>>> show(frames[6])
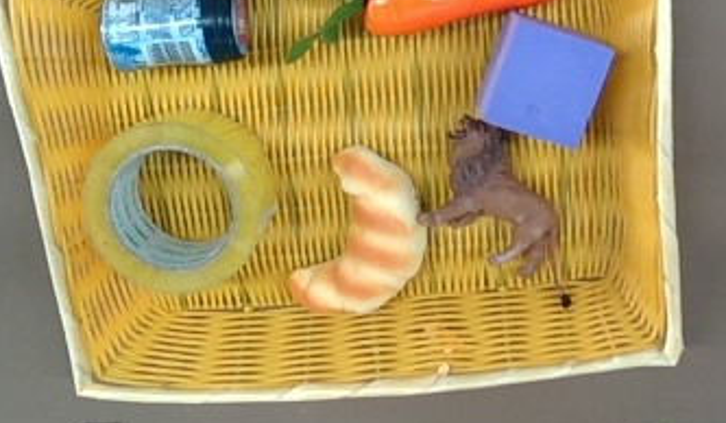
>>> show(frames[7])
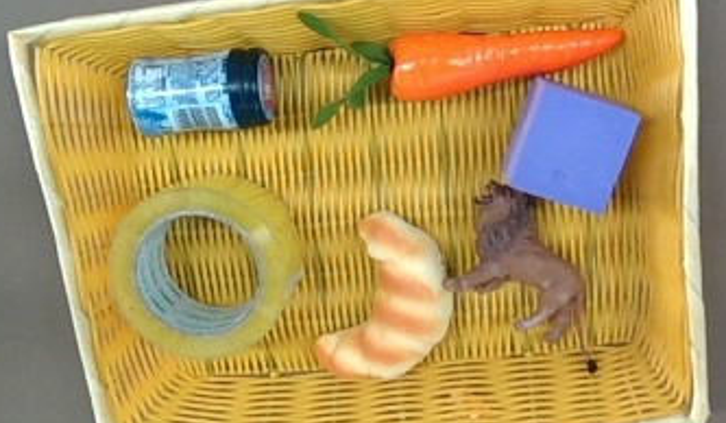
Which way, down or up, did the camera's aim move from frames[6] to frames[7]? up
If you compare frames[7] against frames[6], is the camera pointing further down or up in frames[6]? down
